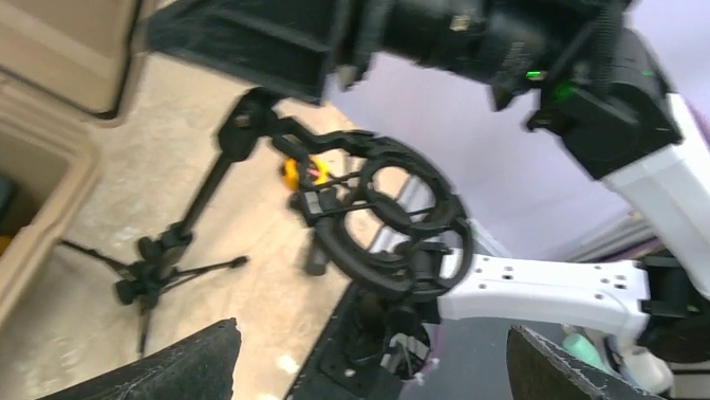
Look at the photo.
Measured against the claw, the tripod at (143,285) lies left.
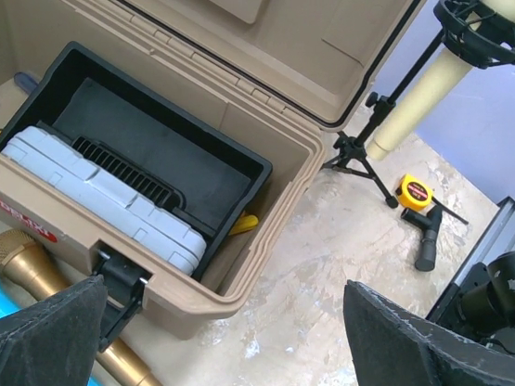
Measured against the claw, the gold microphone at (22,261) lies left.
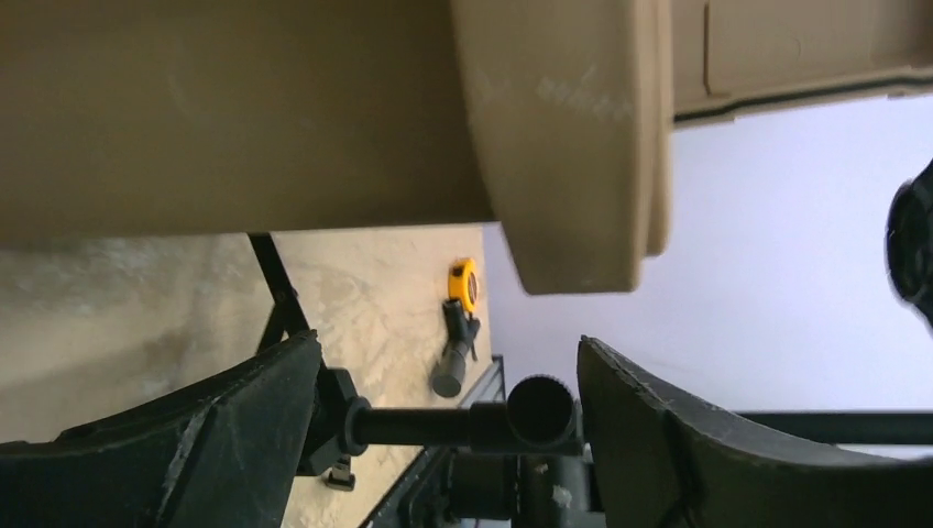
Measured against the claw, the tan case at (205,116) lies left.
